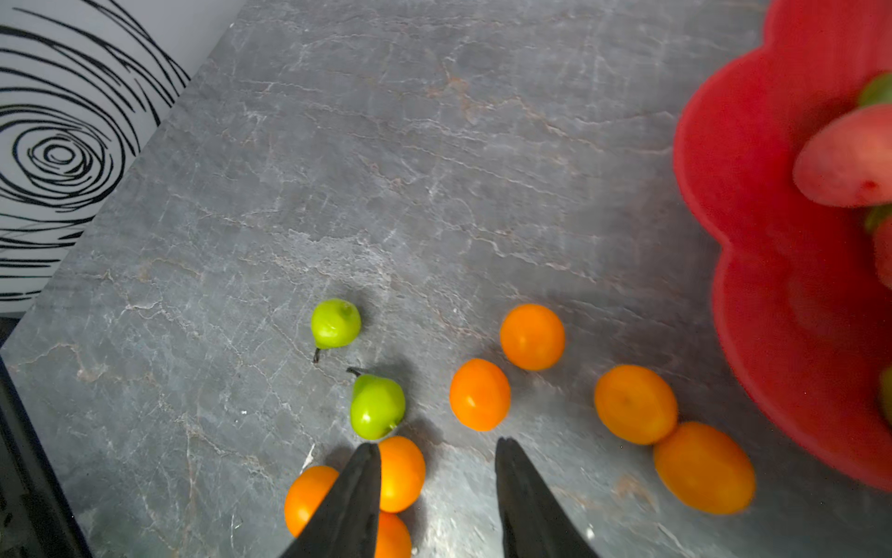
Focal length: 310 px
Input: What is the forward (approach-axis) distance from the jaw tips to the red bowl at (800, 299) (inches)?
Output: 2.7 inches.
Input: how much further forward from fingertips to the green pear at (379, 400)
(Unit: inches)
Output: 2.4 inches.
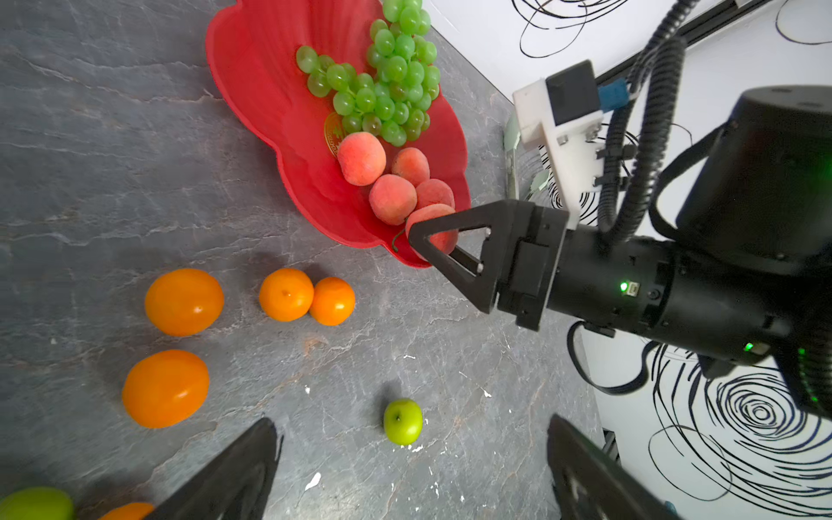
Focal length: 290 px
Input: What is the forward (approach-axis) distance from the jaw tips to the red fruit bowl at (258, 31) (inches)?
Output: 7.4 inches.
Input: how much further forward from fingertips to the small green fruit at (403, 414)
(Unit: inches)
Output: 3.5 inches.
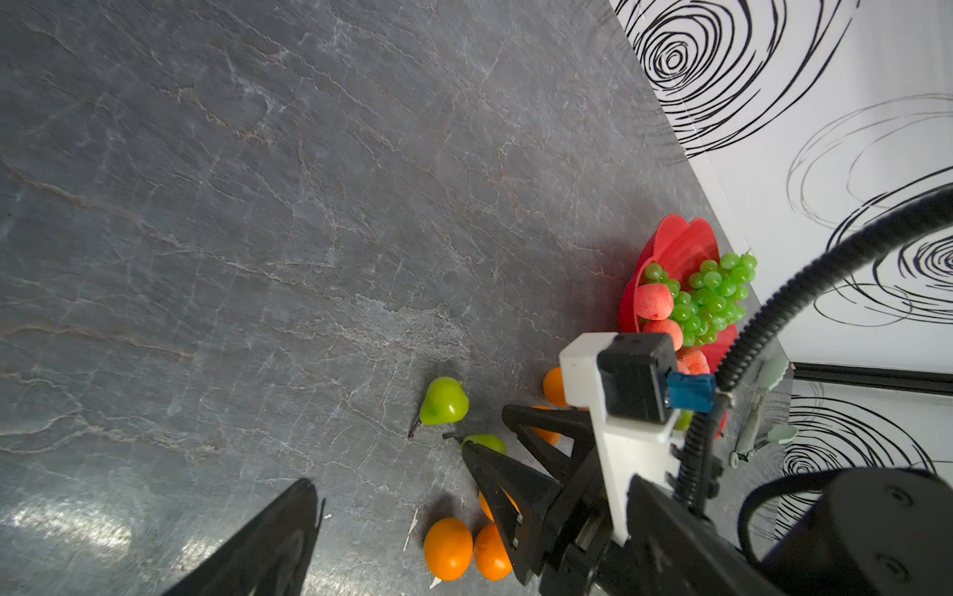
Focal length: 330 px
Input: What is the forward (approach-axis) distance from the jaw tips to the green pear at (444, 408) (inches)?
Output: 4.1 inches.
Input: how much further forward from fingertips to the red scalloped fruit bowl at (683, 243)
(Unit: inches)
Output: 13.4 inches.
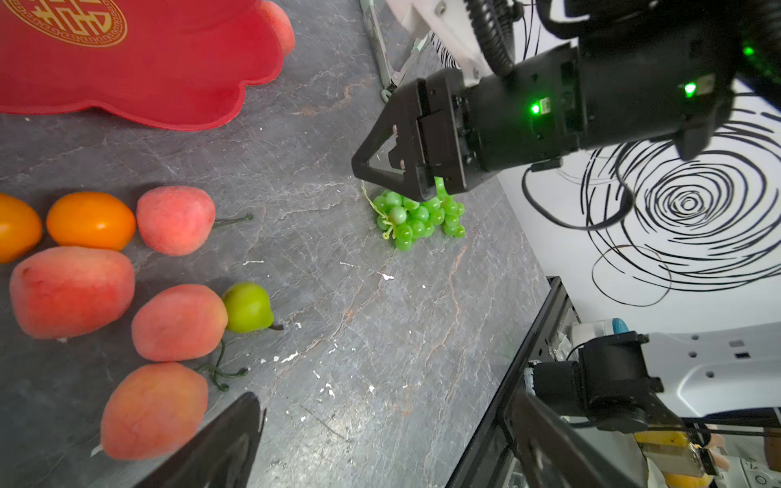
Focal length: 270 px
Input: What is the forward (approach-axis) distance from the jaw tips to the pink-orange peach at (71, 285) (inches)?
Output: 1.6 inches.
Input: how much further forward from fingertips to the gold emblem at (85, 22)
(Unit: inches)
Output: 6.8 inches.
